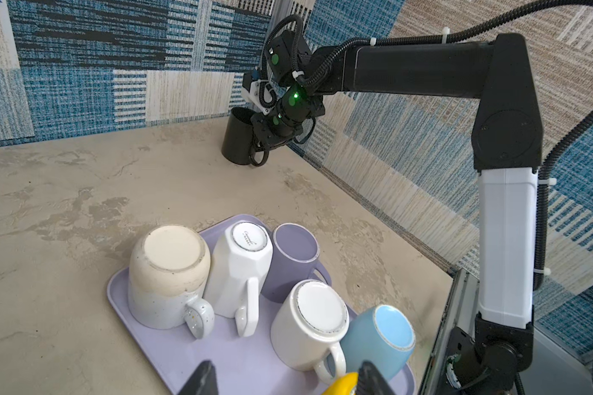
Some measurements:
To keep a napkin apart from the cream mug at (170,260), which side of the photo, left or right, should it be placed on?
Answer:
Right
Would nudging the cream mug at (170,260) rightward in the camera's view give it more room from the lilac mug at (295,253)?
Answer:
No
